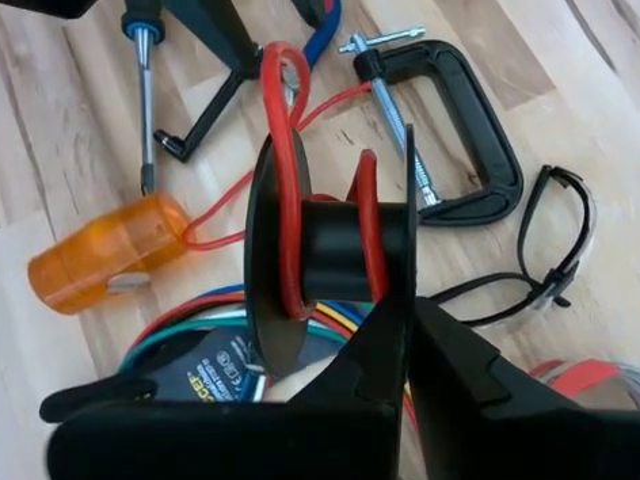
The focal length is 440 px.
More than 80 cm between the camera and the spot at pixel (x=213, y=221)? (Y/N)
N
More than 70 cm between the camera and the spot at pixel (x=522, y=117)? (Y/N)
N
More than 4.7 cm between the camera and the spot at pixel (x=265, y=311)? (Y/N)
Y
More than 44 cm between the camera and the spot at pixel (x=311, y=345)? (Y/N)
N
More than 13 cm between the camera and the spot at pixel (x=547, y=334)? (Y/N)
Y
